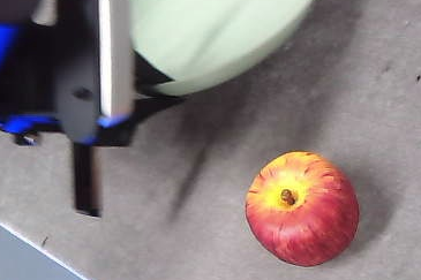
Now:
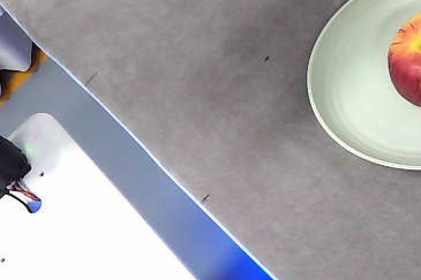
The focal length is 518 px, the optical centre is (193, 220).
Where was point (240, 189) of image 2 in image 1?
[78, 223]
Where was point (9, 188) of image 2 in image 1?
out of view
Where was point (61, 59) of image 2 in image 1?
out of view
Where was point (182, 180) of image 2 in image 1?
[20, 229]
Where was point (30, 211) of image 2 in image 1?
out of view
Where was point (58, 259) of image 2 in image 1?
out of view
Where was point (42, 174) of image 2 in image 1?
out of view
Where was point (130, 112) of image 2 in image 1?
out of view
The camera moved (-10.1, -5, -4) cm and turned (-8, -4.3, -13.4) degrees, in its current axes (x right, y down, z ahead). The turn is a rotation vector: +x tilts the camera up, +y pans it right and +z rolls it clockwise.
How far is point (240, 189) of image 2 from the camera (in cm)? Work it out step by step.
Match in image 1: (78, 223)
Lens distortion: small
Corrected for the turn = (78, 223) rotated by (8, 4.3, 13.4) degrees = (128, 129)
Disparity in x = 128 - 240 = -112 px
Pixels from centre = 128 - 193 = -65 px
Depth = (focal length * move right - pixels from centre * move ahead) / disparity = (518 * (-10.1) - (-65) * (-4)) / (-112) = (-5231.8 - 260) / (-112) = -5491.8 / (-112) = 49.0 cm
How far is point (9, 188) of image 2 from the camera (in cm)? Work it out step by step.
Match in image 1: out of view, so can't triangulate
Depth by eye: about 58.3 cm
